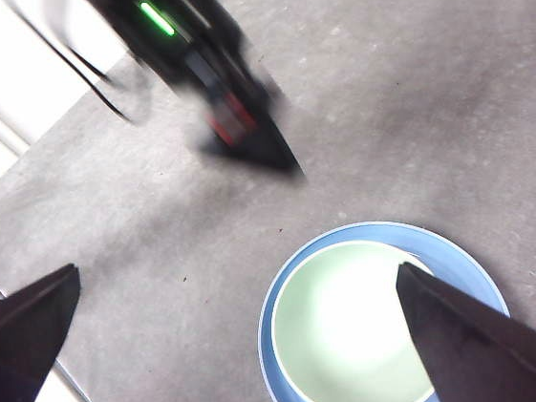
(1) Can the camera see the bowl right now? Write 1 for yes and 0 for no.
Solution: 1
